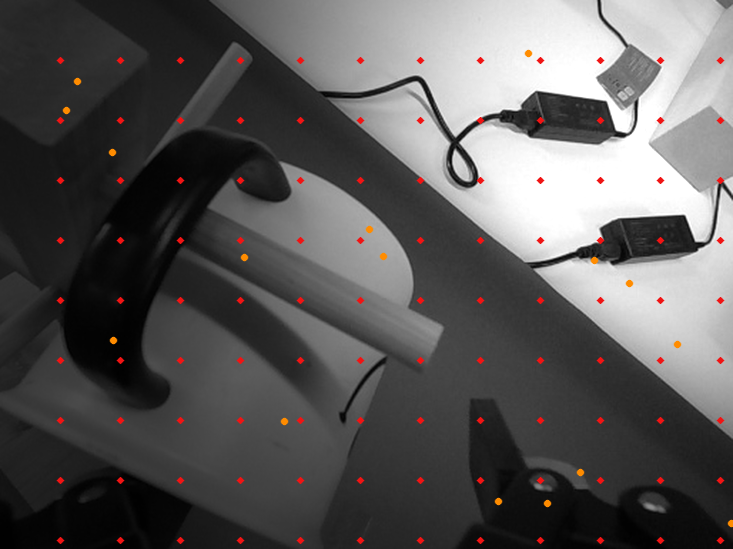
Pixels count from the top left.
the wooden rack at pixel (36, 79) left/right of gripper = left
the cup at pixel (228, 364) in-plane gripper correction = 2.2 cm to the left, then 3.1 cm up
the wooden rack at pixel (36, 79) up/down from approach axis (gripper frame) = 9.0 cm up
